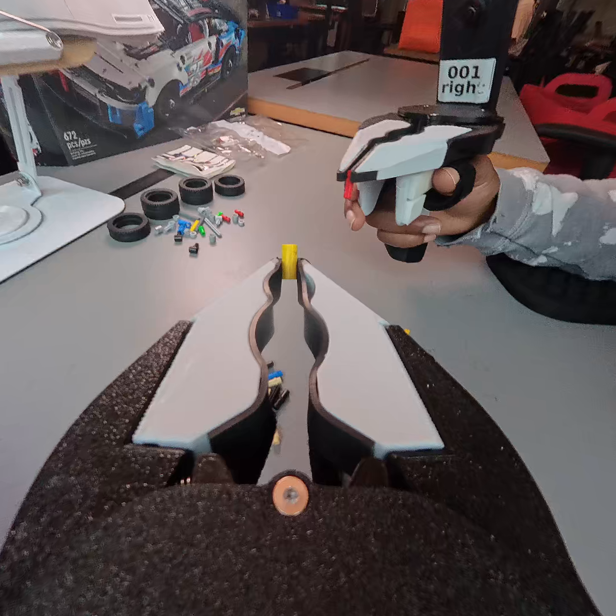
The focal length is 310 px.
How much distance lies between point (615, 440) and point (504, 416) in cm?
7.7

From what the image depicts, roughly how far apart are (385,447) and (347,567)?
23mm

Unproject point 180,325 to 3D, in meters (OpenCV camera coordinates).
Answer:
(-0.039, 0.005, 0.093)

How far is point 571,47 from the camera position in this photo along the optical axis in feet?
12.713

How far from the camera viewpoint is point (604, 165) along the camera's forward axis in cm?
73.7

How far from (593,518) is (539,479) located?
0.030 m

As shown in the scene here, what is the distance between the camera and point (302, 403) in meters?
0.229

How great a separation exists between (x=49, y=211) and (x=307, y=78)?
84.5cm

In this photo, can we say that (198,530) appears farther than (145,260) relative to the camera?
No

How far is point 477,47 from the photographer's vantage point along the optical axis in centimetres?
21.9

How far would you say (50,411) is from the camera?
0.656 feet

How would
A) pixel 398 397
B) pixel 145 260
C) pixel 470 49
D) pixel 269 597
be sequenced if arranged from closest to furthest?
pixel 269 597
pixel 398 397
pixel 470 49
pixel 145 260

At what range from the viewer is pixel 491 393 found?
25.8cm

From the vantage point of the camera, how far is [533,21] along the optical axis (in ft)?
9.542

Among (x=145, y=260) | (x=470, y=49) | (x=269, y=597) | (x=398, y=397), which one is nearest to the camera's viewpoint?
(x=269, y=597)

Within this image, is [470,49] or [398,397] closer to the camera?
[398,397]

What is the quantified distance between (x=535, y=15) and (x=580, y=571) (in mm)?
4403

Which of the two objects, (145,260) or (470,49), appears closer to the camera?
(470,49)

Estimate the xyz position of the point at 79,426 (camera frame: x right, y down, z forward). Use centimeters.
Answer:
(-5.0, 2.5, 6.6)

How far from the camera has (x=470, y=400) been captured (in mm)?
76

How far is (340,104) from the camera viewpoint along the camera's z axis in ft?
2.363

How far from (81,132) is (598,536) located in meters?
0.669

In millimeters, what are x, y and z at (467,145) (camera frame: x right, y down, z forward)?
(98, -102, 195)
